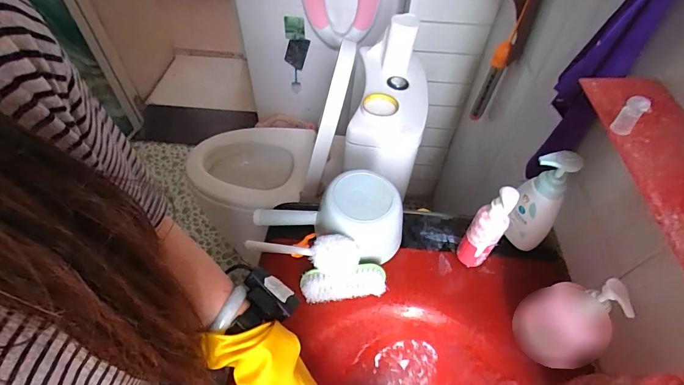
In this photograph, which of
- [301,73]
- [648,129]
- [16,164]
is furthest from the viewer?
[301,73]

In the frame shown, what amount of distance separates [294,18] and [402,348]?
46.11 inches

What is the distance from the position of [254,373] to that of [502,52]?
2.849 feet

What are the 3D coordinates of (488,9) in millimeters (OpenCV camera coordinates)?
(420, -523, 1032)

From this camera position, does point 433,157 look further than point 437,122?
Yes

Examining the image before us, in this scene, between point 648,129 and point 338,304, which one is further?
point 338,304

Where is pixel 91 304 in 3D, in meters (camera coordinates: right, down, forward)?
(-0.140, 0.062, 0.201)

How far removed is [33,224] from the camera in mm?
175

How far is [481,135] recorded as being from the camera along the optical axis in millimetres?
1144

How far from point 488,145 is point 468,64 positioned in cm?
26.8

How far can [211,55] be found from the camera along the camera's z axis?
236.2 centimetres

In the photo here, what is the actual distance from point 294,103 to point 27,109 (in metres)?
1.450

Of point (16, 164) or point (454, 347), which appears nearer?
point (16, 164)

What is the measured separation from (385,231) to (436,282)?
13.0 cm

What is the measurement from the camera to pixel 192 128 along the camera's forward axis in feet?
6.655

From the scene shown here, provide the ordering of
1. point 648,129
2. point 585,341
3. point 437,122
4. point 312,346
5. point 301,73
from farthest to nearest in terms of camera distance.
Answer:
point 301,73 > point 437,122 > point 312,346 > point 585,341 > point 648,129

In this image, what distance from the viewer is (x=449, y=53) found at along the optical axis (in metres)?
1.127

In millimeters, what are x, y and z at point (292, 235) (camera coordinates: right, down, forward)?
(-91, 79, 664)

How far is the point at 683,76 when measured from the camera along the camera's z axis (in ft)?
1.546

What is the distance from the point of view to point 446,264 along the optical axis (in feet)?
2.003

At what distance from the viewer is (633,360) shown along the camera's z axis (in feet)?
1.447

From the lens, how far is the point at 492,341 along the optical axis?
536 millimetres

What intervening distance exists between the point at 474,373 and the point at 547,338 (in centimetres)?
14.1
